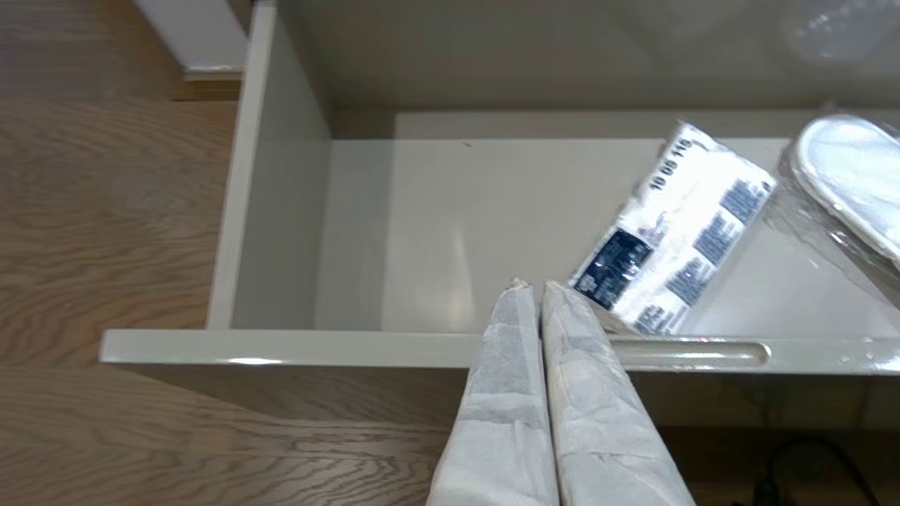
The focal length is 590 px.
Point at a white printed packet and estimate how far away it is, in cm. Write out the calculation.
Location: (674, 238)
Edge pixels: (629, 201), (720, 265)
Span in pixels = √((720 - 629)² + (265 - 201)²) = 111 px
Actual span ≈ 9.2 cm
Distance = focal length · actual span / span in pixels = 590 · 9.2 / 111 = 48.9 cm
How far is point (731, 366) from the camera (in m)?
0.28
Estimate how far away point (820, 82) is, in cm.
51.7
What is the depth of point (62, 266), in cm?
97.2
